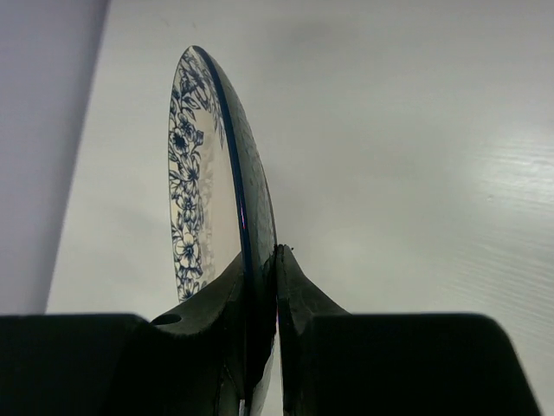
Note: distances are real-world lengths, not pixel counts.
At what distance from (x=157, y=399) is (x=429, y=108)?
32.0 centimetres

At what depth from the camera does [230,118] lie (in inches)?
4.90

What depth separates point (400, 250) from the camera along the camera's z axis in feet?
1.00

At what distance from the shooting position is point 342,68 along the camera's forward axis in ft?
1.12

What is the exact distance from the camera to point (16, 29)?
0.43m

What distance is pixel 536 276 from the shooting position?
0.26m

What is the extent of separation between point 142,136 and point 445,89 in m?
0.37

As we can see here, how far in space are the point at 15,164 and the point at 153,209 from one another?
216mm

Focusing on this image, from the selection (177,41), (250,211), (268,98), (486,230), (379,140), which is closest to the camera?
(250,211)

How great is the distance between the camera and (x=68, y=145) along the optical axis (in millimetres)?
527

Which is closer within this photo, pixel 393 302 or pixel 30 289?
pixel 393 302

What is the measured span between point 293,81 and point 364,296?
23.2cm

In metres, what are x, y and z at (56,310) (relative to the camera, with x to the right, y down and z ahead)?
(-0.343, 0.155, 0.523)

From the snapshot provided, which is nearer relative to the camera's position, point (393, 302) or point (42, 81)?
point (393, 302)

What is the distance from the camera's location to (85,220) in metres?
0.50

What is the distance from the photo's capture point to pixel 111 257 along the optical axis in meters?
0.47

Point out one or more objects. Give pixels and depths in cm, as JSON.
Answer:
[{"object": "plate", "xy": [195, 173], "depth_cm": 24.1}]

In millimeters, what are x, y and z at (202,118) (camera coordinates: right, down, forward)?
(-48, -58, 216)
